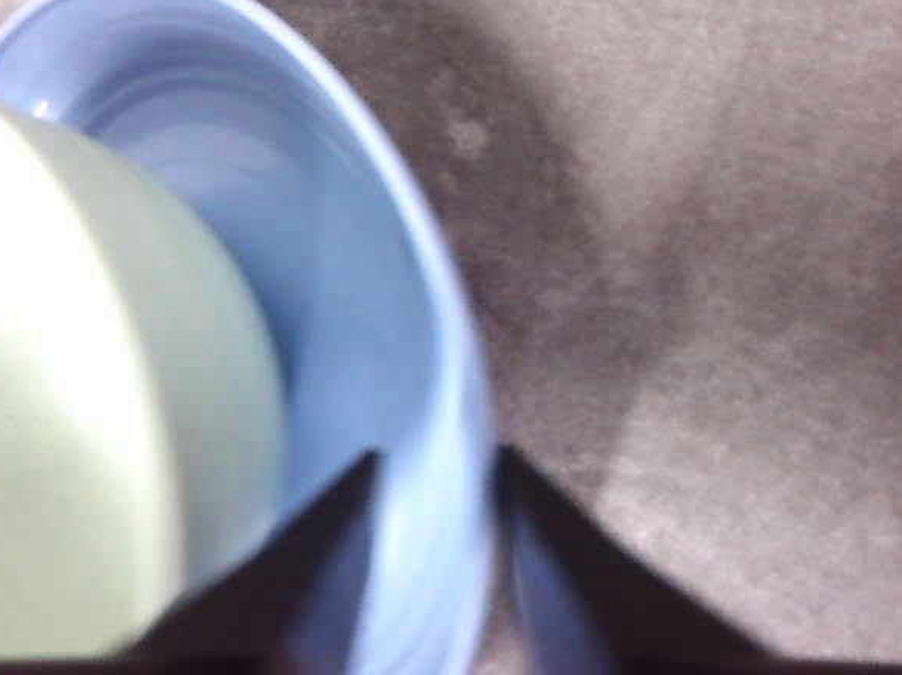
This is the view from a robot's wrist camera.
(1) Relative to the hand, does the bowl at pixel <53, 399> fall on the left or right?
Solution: left
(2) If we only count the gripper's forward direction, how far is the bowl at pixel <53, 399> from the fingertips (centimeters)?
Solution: 5.5 cm
